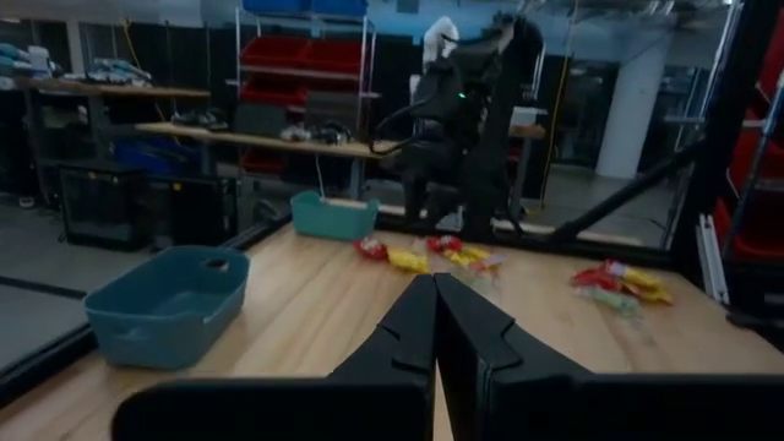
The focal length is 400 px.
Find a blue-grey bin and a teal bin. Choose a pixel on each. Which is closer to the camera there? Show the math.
Blue-grey bin: pixel (180, 325), depth ≈ 34.1 cm
Teal bin: pixel (327, 221), depth ≈ 70.1 cm
Compare the depths: 34.1 < 70.1
Closer: blue-grey bin
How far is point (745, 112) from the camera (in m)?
0.63
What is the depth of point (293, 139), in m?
2.61
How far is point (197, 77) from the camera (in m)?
3.77
